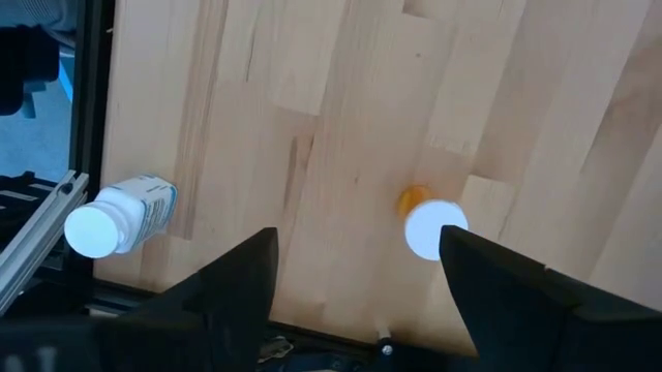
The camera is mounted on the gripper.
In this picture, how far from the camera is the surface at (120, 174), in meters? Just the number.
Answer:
0.315
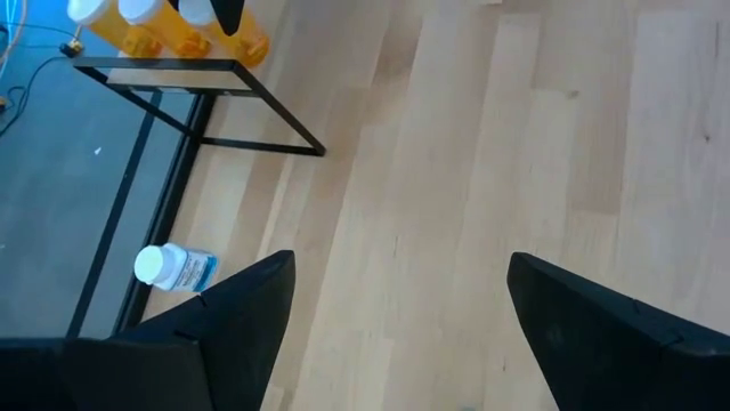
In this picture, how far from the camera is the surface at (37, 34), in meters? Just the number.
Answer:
2.363
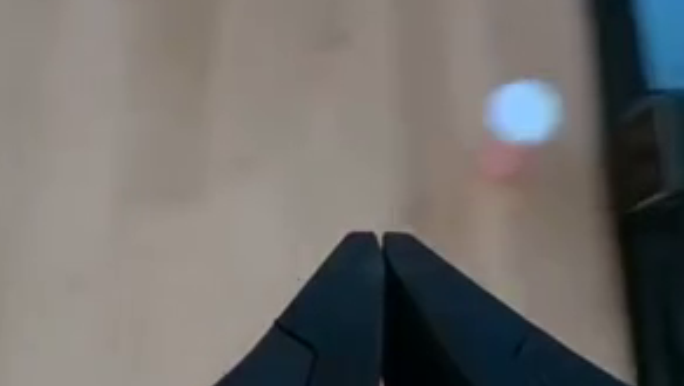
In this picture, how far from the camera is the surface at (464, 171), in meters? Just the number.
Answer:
0.368
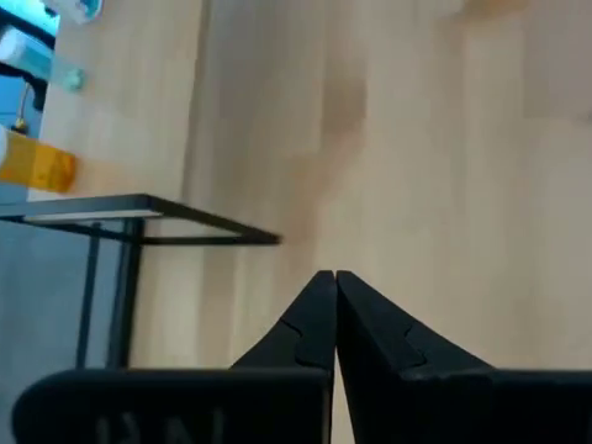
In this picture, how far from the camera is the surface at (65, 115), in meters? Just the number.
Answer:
0.381
